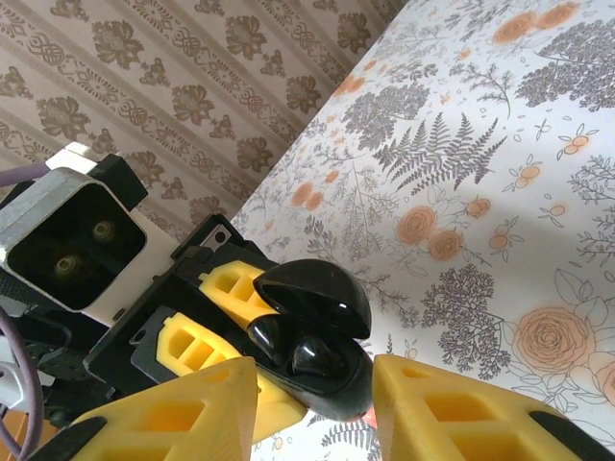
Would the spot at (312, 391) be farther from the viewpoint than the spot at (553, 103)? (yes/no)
no
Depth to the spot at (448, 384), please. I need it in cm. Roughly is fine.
~7 centimeters
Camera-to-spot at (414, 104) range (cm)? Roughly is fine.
~44 centimeters
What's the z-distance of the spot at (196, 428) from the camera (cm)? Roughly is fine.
~6 centimeters
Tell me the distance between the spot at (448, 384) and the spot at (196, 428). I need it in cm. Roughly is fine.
~5 centimeters
